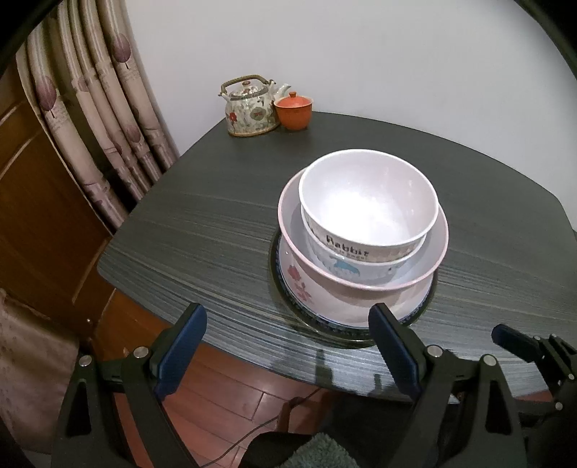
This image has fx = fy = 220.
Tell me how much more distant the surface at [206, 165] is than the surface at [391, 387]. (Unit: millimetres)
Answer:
249
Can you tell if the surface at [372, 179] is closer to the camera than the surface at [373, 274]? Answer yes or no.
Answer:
No.
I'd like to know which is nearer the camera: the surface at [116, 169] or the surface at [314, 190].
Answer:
surface at [314, 190]
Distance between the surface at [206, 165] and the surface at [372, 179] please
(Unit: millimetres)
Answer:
347
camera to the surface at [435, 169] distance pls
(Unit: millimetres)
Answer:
354
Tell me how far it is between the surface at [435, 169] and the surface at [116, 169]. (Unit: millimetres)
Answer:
955
